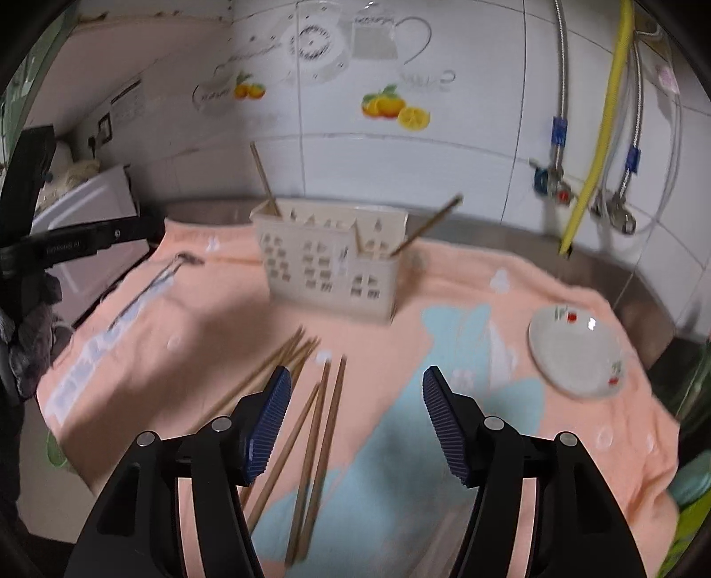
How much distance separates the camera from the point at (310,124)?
0.36 metres

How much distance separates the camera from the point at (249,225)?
0.48 metres

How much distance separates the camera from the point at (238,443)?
0.07 metres

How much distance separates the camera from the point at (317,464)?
0.23 metres

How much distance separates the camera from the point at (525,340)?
0.35 metres

